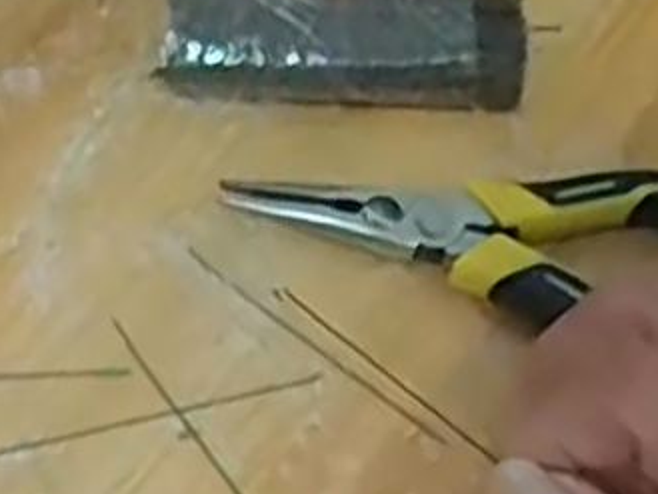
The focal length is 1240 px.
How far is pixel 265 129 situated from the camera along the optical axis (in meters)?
0.366

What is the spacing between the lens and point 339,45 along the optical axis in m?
0.357

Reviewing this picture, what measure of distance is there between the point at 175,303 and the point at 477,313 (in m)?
0.081

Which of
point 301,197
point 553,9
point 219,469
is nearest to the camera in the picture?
point 219,469

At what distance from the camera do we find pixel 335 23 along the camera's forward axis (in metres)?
0.358

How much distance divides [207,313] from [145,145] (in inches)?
2.30

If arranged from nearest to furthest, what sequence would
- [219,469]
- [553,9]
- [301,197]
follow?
1. [219,469]
2. [301,197]
3. [553,9]

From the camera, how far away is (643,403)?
0.240m

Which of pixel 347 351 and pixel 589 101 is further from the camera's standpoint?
pixel 589 101

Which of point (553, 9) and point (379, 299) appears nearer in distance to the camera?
point (379, 299)

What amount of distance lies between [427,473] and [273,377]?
0.156 feet

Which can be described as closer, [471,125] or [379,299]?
[379,299]

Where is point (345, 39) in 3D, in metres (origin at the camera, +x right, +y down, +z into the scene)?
(0.005, -0.060, 0.357)

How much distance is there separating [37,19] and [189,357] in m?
0.128

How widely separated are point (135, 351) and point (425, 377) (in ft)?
0.253

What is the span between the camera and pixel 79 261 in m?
0.340

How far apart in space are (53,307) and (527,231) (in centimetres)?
13.0

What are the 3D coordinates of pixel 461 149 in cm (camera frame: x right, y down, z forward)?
(3.9, -2.9, 37.4)

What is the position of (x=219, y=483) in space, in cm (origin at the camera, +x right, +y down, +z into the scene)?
(-2.8, 5.9, 31.0)

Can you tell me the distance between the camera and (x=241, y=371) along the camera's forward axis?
0.328 m

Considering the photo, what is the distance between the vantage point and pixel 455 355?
330mm

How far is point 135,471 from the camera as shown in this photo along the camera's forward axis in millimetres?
310

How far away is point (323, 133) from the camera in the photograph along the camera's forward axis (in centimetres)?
36.7
